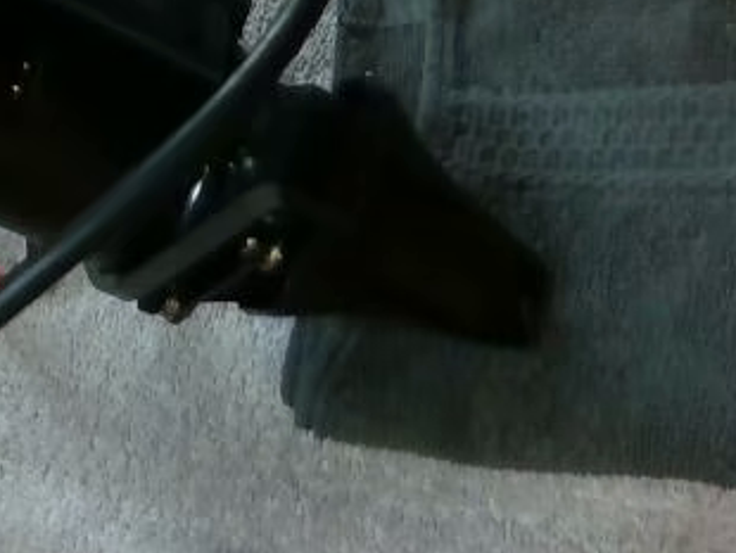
The distance between the lens and pixel column 276, row 283 is 0.309 m.
The distance between the lens and pixel column 357, row 193 is 0.293 m.
The distance between the lens and pixel column 433, row 478 is 0.384 m.
The distance between the lens and pixel column 537, row 257 is 0.369 m.
